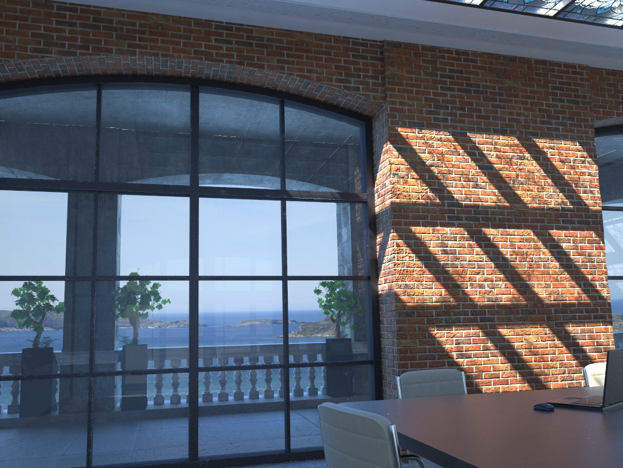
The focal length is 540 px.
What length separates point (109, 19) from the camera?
4.65 m

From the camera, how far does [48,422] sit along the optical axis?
14.9 ft

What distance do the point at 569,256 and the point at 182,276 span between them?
3.89m

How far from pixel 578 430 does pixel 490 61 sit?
14.8 ft

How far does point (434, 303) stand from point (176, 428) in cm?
261

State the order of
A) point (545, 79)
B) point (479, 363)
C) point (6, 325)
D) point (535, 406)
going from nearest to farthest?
1. point (535, 406)
2. point (6, 325)
3. point (479, 363)
4. point (545, 79)

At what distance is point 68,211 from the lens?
479 cm

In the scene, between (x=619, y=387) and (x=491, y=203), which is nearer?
(x=619, y=387)

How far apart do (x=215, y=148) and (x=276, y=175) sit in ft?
2.12

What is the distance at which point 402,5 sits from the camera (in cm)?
474

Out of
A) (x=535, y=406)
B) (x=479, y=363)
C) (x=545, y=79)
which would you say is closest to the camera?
(x=535, y=406)

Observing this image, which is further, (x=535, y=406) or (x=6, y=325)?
(x=6, y=325)

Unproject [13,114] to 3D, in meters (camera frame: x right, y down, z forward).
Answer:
(-2.64, -1.25, 4.78)

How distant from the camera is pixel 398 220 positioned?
5.10 meters

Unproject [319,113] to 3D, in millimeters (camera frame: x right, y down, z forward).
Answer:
(78, -1465, 5551)

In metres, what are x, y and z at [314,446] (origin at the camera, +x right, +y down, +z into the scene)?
(0.03, 1.80, 5.10)

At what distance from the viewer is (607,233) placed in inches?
248

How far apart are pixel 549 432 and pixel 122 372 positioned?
12.1ft

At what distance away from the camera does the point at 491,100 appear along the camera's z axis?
555 cm

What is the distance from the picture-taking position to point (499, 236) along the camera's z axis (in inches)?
211

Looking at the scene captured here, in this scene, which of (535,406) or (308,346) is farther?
(308,346)

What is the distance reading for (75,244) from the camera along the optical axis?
4.78m

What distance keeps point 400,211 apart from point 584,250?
2.10 meters
